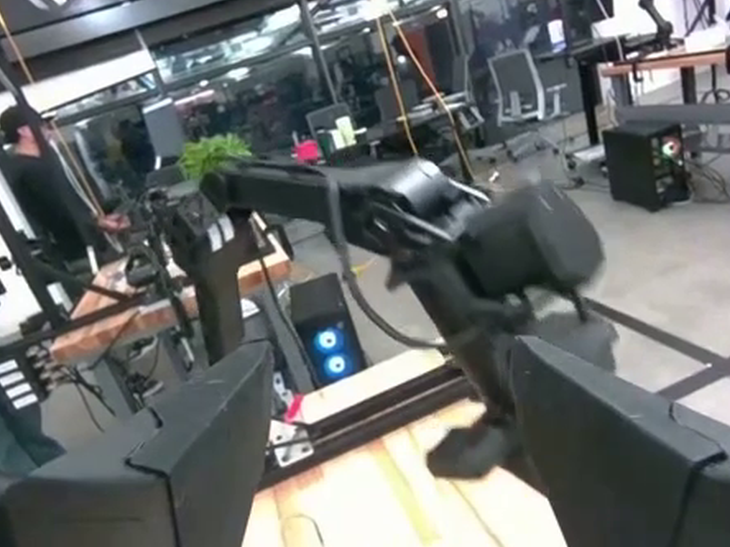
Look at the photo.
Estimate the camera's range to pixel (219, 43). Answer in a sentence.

The camera is 475 cm from pixel (219, 43).

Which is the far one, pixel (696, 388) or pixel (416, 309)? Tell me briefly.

Farther: pixel (416, 309)

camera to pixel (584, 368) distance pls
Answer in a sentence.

It's 9 cm away.

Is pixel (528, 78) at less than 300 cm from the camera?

nope

